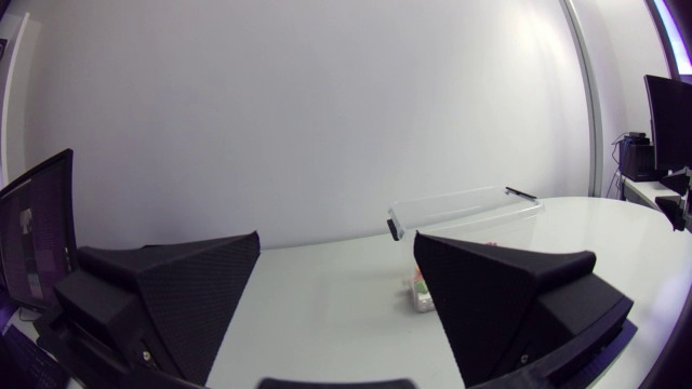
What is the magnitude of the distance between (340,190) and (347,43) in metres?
0.49

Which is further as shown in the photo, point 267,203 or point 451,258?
point 267,203

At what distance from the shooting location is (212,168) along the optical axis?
2.500 ft

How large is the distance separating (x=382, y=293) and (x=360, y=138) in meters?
0.47

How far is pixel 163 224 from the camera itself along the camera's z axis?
2.557ft

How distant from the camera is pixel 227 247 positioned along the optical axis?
82 mm

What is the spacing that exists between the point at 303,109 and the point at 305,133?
0.08 meters

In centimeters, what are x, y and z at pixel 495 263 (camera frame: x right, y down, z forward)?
(4.5, 2.5, 5.5)

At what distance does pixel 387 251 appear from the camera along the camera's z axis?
2.186 ft

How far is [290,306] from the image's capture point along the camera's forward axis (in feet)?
1.53

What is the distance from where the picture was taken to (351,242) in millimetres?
766

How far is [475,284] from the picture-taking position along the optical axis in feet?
0.21

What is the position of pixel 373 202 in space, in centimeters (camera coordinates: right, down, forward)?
(12.4, 8.7, 79.9)

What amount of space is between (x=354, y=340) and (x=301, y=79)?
2.361 feet

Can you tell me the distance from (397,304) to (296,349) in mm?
211

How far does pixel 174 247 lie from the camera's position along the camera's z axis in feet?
0.22

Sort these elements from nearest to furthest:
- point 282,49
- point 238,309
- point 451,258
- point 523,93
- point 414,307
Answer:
1. point 451,258
2. point 414,307
3. point 238,309
4. point 282,49
5. point 523,93

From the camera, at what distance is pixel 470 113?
771 millimetres

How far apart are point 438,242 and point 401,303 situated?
1.358 feet

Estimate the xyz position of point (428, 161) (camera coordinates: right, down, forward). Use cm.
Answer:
(31.4, -5.0, 78.8)

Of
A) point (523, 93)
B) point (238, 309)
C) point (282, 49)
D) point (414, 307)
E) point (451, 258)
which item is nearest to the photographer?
point (451, 258)

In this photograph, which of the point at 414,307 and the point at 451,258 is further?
the point at 414,307

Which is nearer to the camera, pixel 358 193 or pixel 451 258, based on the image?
pixel 451 258
